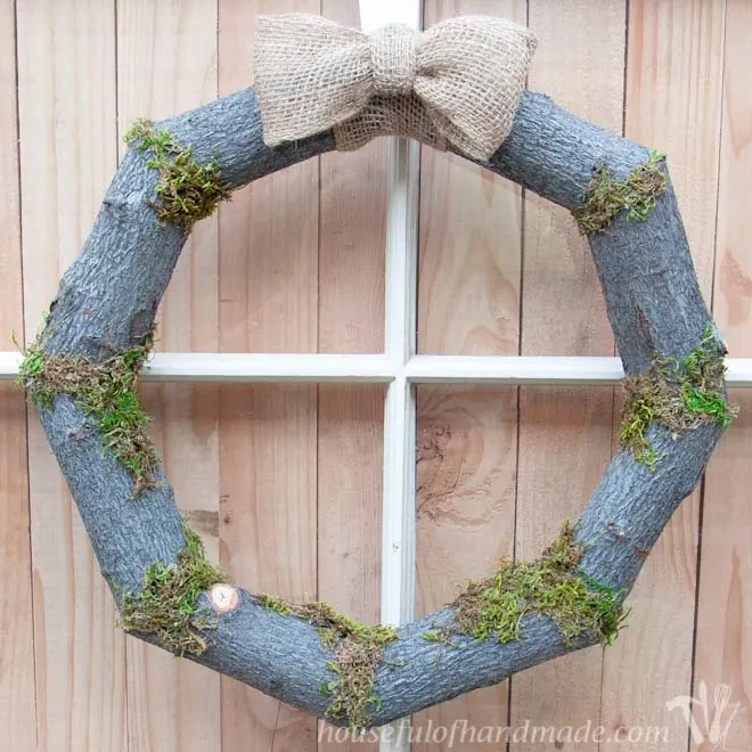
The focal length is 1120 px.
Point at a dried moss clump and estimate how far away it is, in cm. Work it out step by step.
Pixel: (540, 598)
Edge pixels: (454, 605), (622, 591)
Span in pixels = √((622 − 454)² + (605 − 591)²) = 169 px
Physical span ≈ 13.3 cm
Depth = focal length × physical span ÷ span in pixels = 1120 × 13.3 ÷ 169 = 88.1 cm
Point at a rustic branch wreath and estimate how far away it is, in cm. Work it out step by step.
Pixel: (493, 604)
Edge pixels: (55, 444), (721, 365)
Span in pixels = √((721 − 55)² + (444 − 365)²) = 671 px
Physical span ≈ 52.4 cm
Depth = focal length × physical span ÷ span in pixels = 1120 × 52.4 ÷ 671 = 87.5 cm
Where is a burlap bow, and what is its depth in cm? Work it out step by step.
Pixel: (392, 80)
Edge pixels: (255, 78), (524, 82)
Span in pixels = √((524 − 255)² + (82 − 78)²) = 269 px
Physical span ≈ 20.4 cm
Depth = focal length × physical span ÷ span in pixels = 1120 × 20.4 ÷ 269 = 84.9 cm
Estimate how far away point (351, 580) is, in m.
1.020
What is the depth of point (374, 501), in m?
1.015
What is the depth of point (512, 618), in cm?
87.6
